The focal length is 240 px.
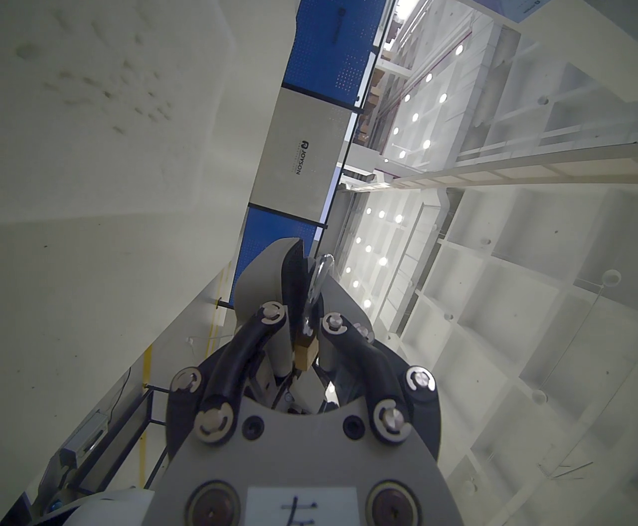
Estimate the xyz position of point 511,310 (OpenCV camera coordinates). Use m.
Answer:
(3.432, 0.811, 3.900)

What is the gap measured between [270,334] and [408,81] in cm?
845.0

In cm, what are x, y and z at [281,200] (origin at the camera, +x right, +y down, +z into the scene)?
(-33.1, -73.1, 280.6)

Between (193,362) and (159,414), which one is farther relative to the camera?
(193,362)

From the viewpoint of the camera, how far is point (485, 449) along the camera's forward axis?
383.5 centimetres

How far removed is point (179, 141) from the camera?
21.8 centimetres

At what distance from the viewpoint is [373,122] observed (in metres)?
6.965

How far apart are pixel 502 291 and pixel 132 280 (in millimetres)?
5283

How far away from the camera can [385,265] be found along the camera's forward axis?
7.249 meters

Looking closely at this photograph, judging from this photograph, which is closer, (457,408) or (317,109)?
(317,109)

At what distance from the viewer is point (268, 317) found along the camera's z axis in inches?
3.69

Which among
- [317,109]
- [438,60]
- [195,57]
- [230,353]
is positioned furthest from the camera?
[438,60]

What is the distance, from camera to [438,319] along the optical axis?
533.0 centimetres

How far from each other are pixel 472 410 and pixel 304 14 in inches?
247.17

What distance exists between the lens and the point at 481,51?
4.477 meters

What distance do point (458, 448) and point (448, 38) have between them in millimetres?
8595

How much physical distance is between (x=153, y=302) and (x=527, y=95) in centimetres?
624.3

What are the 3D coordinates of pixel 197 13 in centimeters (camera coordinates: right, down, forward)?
(-9.0, -20.0, 17.4)

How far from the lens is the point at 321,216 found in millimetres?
2903

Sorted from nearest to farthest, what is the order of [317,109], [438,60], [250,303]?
1. [250,303]
2. [317,109]
3. [438,60]

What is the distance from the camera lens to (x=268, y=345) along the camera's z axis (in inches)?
3.53

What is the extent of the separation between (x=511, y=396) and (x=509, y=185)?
3665 millimetres

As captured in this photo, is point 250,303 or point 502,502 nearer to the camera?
point 250,303
